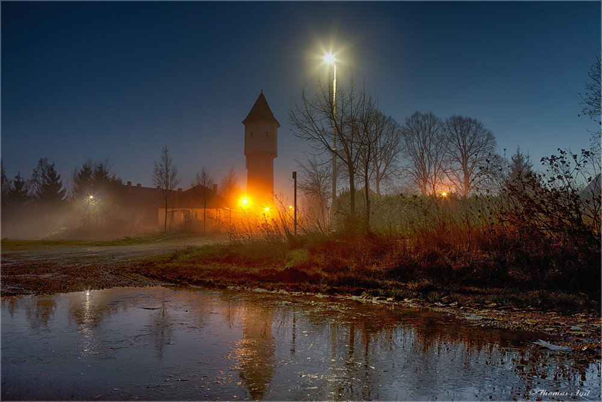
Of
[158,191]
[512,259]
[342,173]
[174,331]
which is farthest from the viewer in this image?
[158,191]

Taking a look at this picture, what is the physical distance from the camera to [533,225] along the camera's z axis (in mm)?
8500

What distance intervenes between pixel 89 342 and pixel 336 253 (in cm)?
732

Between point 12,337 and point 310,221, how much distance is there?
988 centimetres

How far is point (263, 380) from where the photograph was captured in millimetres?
3566

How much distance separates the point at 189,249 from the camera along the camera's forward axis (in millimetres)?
16375

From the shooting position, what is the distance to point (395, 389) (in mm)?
3365

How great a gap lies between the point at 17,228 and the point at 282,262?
173ft

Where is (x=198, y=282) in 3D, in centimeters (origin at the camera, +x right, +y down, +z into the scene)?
(-244, 196, 995)

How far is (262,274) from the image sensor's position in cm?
1044

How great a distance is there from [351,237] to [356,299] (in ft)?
13.7

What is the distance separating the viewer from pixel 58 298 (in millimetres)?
7594

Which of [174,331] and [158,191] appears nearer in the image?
[174,331]

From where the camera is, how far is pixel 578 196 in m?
7.89

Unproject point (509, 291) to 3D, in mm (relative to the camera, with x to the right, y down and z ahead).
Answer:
(3730, 1615, 7430)

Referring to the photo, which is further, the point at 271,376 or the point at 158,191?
the point at 158,191

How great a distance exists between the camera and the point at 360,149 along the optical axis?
566 inches

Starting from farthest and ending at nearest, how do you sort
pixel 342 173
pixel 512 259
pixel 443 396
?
1. pixel 342 173
2. pixel 512 259
3. pixel 443 396

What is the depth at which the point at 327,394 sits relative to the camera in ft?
10.7

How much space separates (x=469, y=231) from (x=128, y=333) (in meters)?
7.48

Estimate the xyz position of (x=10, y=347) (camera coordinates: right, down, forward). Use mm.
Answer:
(-3118, 1571, 4461)

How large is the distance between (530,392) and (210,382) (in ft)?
8.51

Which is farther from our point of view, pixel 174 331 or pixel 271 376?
pixel 174 331
